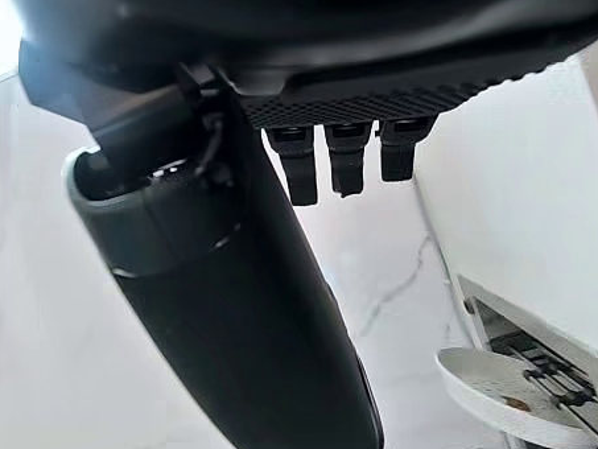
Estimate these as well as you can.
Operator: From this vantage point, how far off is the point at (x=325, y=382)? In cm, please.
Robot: 7.2
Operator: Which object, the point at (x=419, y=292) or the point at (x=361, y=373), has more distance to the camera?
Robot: point at (x=419, y=292)
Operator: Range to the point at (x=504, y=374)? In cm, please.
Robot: 44.6
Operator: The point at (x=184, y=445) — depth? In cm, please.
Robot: 73.8
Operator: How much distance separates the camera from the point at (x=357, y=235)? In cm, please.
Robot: 71.4
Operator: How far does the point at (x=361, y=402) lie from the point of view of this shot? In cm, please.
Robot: 7.9
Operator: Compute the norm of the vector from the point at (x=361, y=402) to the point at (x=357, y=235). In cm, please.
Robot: 64.1
